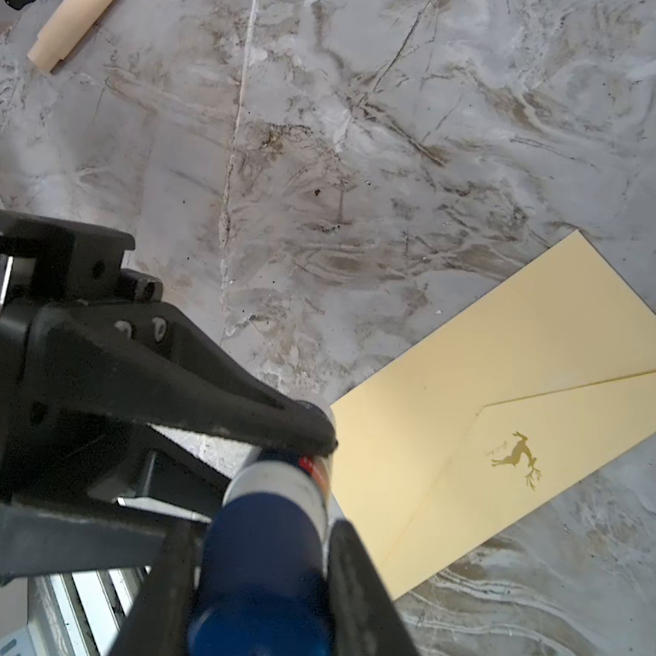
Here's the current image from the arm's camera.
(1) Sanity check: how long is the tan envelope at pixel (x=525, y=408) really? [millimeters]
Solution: 220 mm
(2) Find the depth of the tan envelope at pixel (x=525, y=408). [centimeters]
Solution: 30.7 cm
